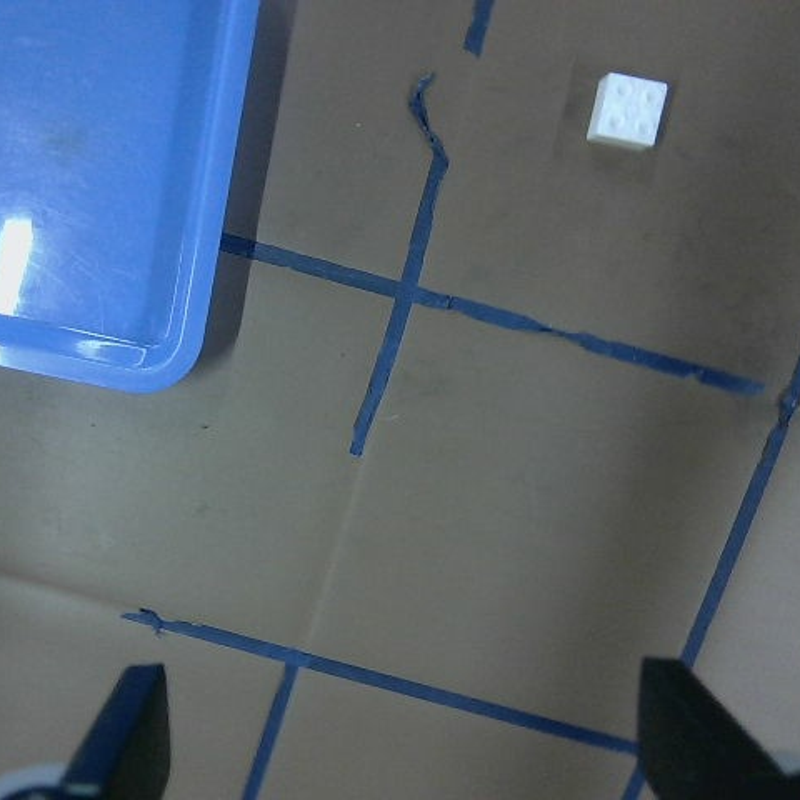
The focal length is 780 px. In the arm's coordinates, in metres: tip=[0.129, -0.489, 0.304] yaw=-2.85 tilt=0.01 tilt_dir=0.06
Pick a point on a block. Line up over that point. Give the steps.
Block: pixel (629, 104)
Where the gripper would land: (367, 441)
Offset right in the image ≈ 0.139 m
Offset up in the image ≈ 0.183 m
Image right, in the arm's axes = (cos(yaw), sin(yaw)) = (cos(-2.85), sin(-2.85)) = (-0.958, -0.287)
Image up, in the arm's axes = (-sin(yaw), cos(yaw)) = (0.287, -0.958)
Move = offset right · image right + offset up · image up = 0.139 · (-0.958, -0.287) + 0.183 · (0.287, -0.958) = (-0.081, -0.215) m
Goal = tip + move = (0.129, -0.489) + (-0.081, -0.215) = (0.048, -0.704) m
Distance to move = √((-0.081)² + (-0.215)²) = 0.230 m
Lined up already (within 0.02 m)? 0.230 ≥ 0.02, so no
